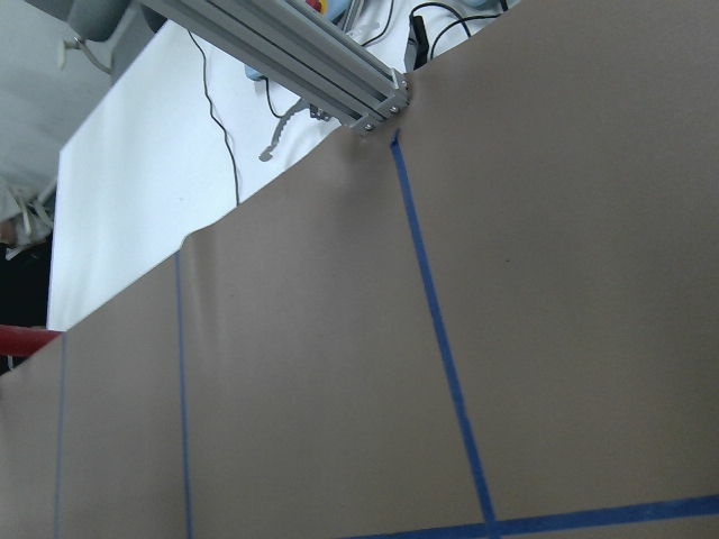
What is the depth value of the spot at (399,405)?
=> ~45.1 centimetres
How far back from the lens is the spot at (643,228)?
=> ~34.7 centimetres
What distance is the spot at (349,465) from the camera at?
=> ~47.5 centimetres
Depth estimate for the spot at (274,158), please.
=> ~81.7 centimetres
Could you estimate how far the spot at (282,490) is from the camera?
=> ~52.6 centimetres
how far away is the spot at (349,465) from the spot at (399,405)
=> ~7.8 centimetres
